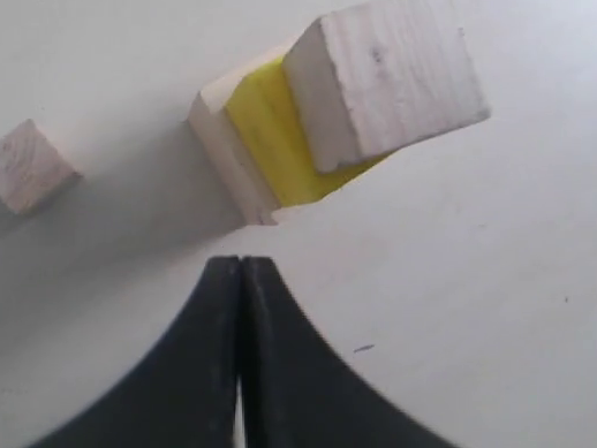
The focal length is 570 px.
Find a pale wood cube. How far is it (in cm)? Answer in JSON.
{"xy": [382, 73], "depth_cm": 18.7}
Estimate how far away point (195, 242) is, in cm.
35.6
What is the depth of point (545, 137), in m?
0.408
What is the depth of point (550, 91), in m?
0.412
